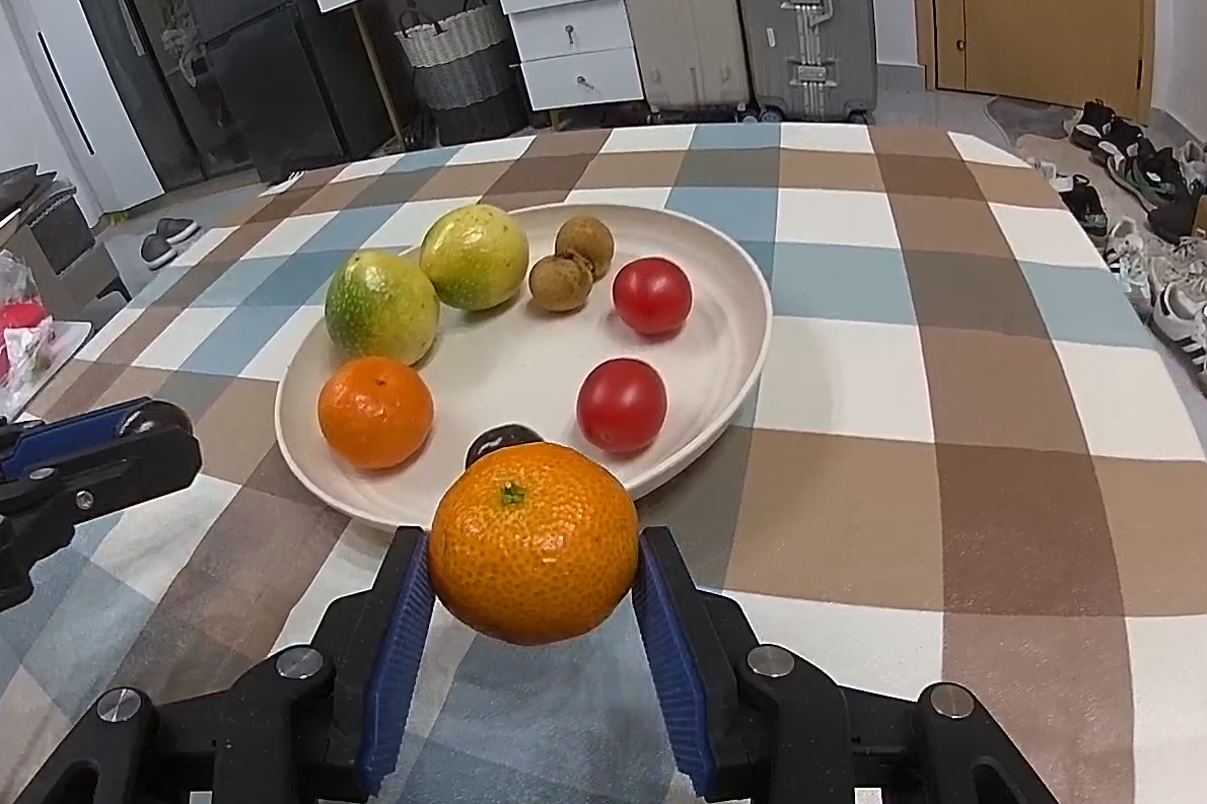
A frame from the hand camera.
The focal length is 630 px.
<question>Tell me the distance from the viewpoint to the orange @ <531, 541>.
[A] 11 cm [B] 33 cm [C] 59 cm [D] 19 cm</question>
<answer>[A] 11 cm</answer>
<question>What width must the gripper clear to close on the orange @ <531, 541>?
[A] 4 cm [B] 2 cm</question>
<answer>[A] 4 cm</answer>
